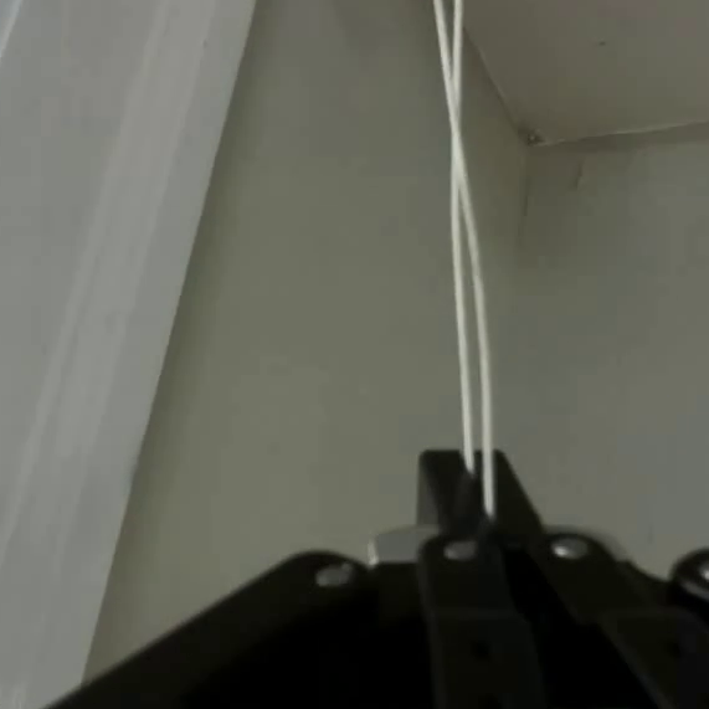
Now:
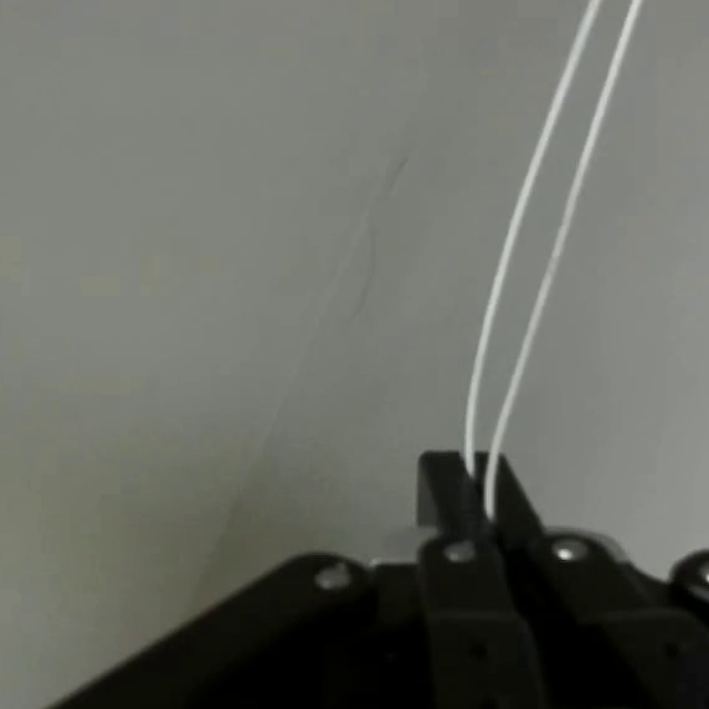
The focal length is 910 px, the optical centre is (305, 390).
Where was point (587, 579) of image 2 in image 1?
on the gripper
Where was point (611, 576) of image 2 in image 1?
on the gripper
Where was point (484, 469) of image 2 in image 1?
on the gripper
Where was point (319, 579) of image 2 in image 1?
on the gripper
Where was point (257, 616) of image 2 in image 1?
on the gripper
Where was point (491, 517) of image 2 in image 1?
on the gripper
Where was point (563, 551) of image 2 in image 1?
on the gripper
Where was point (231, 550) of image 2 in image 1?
out of view
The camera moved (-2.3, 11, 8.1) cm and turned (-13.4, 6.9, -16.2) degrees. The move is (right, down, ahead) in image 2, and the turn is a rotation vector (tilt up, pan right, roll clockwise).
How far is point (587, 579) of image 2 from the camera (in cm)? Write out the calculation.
In image 1: it moves with the camera, so can't triangulate
Depth by eye: about 12.1 cm
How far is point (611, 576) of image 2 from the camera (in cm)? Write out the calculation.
In image 1: it moves with the camera, so can't triangulate
Depth by eye: about 12.2 cm
